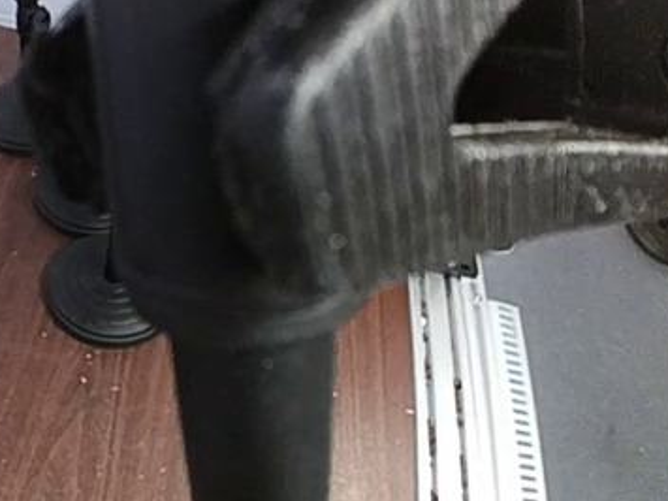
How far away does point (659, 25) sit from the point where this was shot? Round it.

about 7 centimeters

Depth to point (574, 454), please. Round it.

about 56 centimeters

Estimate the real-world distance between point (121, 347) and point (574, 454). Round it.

about 43 centimeters

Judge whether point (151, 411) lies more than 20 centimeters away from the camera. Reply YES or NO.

YES

